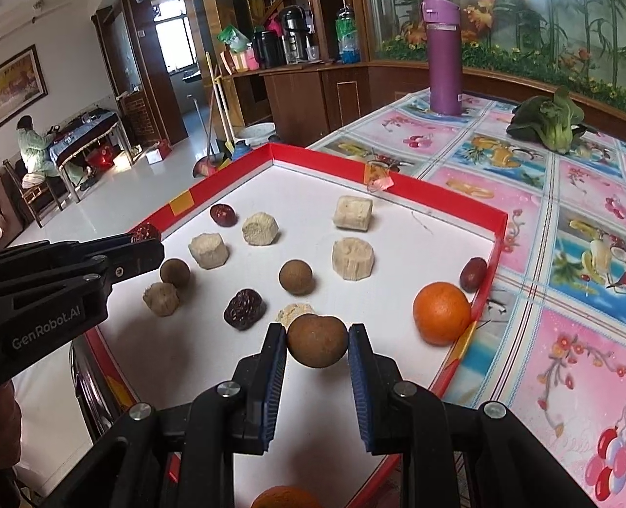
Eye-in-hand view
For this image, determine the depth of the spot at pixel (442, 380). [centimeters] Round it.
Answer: approximately 12 centimeters
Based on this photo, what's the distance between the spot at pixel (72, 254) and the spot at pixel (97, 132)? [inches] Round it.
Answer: approximately 140 inches
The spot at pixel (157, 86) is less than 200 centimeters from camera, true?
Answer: no
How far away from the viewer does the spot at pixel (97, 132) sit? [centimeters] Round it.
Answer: approximately 251 centimeters
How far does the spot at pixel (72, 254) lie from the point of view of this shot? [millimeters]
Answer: approximately 127 millimeters
